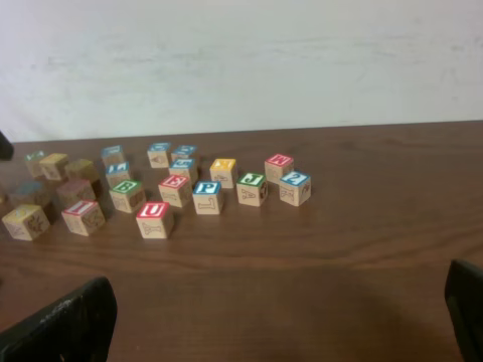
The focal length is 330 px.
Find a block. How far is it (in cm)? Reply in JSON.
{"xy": [154, 217], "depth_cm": 35.9}
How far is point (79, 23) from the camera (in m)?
0.54
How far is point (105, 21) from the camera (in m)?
0.53
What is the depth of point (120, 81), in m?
0.59
